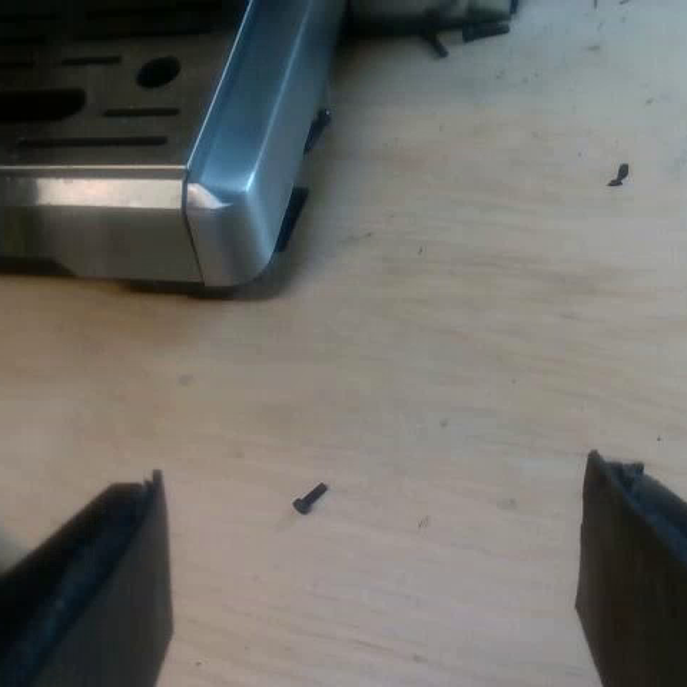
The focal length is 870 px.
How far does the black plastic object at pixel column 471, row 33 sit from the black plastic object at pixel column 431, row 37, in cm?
2.0 cm

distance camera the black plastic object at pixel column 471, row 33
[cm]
42.4 cm

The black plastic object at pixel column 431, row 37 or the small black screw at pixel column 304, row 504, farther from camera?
the black plastic object

